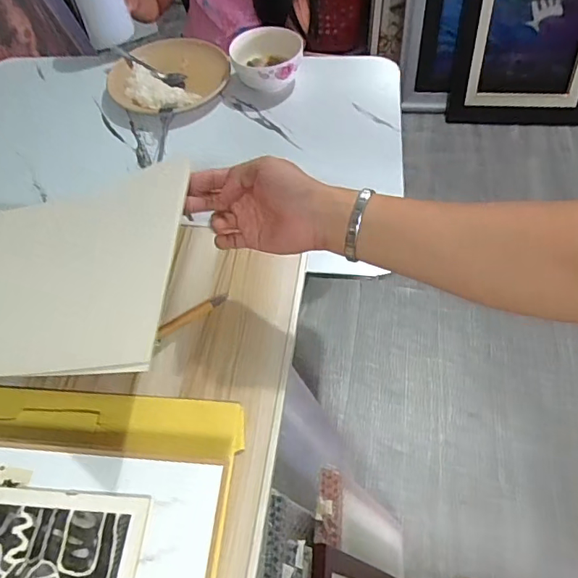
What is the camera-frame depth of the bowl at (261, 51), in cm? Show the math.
Opposite edges: (229, 56), (303, 56)
Physical size parallel to the image plane ≈ 13.0 cm
Apparent size = 303 - 229 = 74 px
Focal length ≈ 490 px
Depth = focal length × physical size / apparent size = 490 × 13.0 / 74 = 86.1 cm
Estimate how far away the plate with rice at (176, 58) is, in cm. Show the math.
Opposite edges: (106, 80), (230, 71)
Physical size parallel to the image plane ≈ 22.3 cm
Apparent size = √((230 - 106)² + (80 - 71)²) = 124 px
Depth = focal length × physical size / apparent size = 490 × 22.3 / 124 = 88.1 cm
